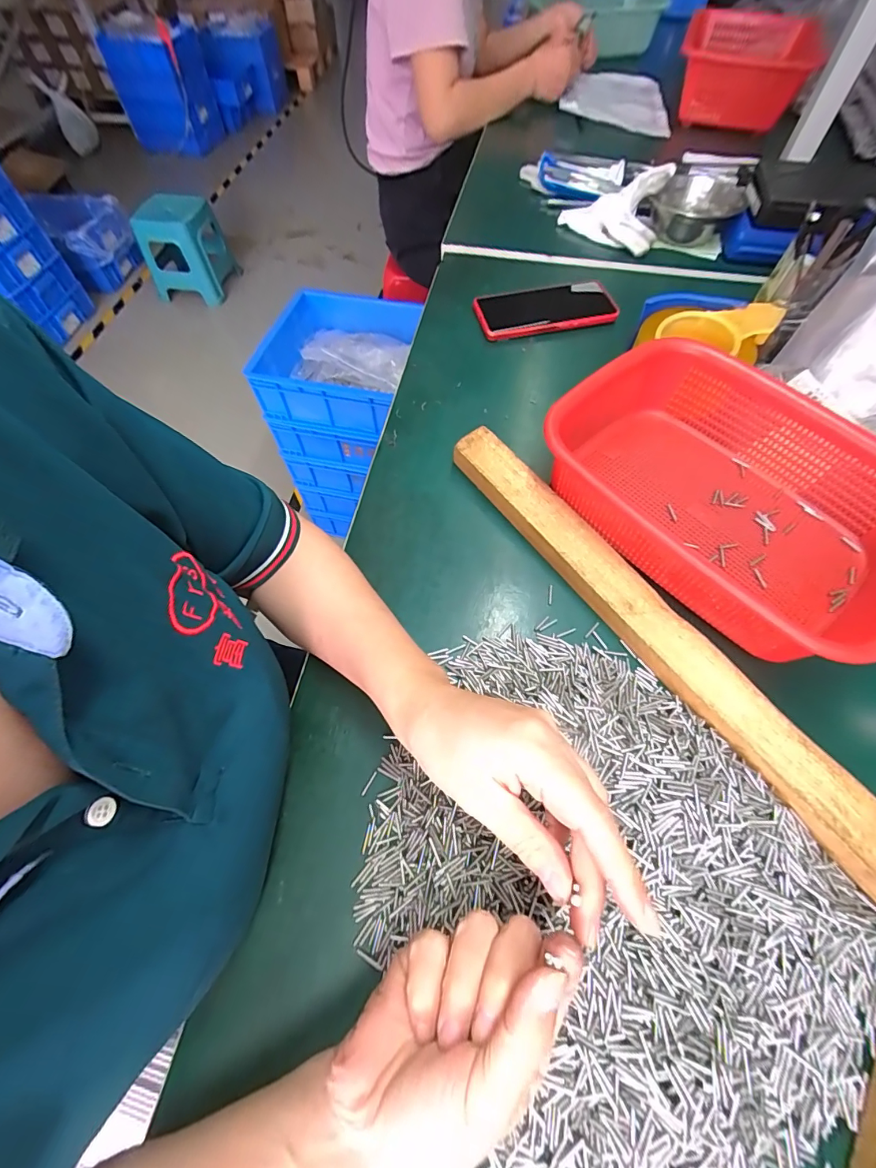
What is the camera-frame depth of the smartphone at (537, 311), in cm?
54.4
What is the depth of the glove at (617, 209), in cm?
62.0
